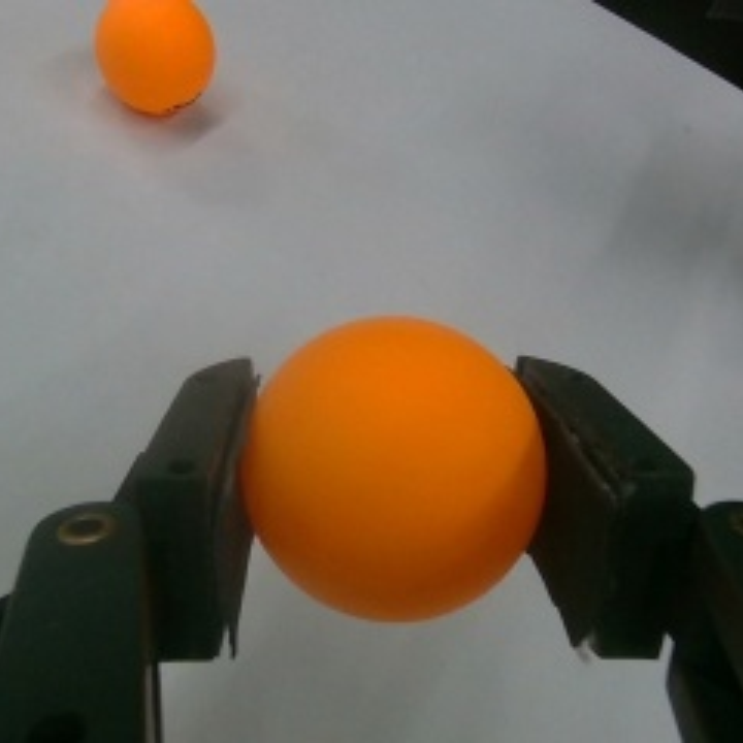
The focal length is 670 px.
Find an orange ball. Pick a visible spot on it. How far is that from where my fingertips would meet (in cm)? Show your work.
Where the fingertips would meet: at (376, 416), depth ≈ 11.4 cm
Orange ball: at (153, 32), depth ≈ 21.2 cm
Forward = object depth − fingertip depth = 21.2 − 11.4 = 9.8 cm
Right of the fingertips ≈ -6.2 cm
Down from the fingertips ≈ -11.5 cm
Straight-line distance = √(forward² + right² + down²) = √(9.8² + (-6.2)² + (-11.5)²) = 16.3 cm
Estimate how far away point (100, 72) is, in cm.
24.6
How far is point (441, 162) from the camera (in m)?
0.276
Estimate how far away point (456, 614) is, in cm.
17.0
